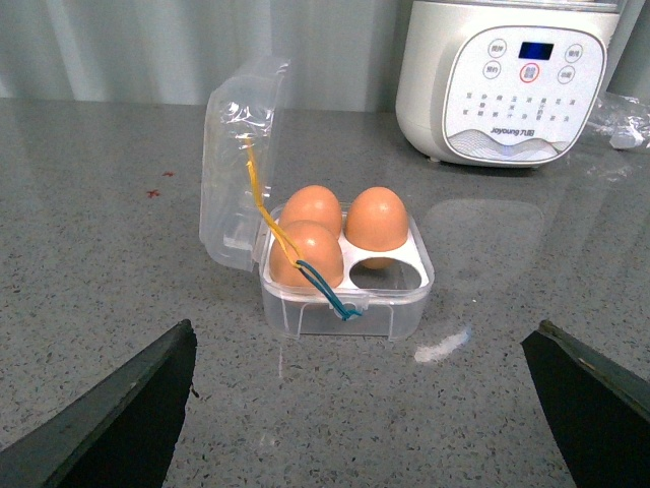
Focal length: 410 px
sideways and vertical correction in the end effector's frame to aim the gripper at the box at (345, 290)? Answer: right by 0.3 cm; down by 6.0 cm
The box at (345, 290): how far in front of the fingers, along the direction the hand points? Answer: roughly 10.3 cm
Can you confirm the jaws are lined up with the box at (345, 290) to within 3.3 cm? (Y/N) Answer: N
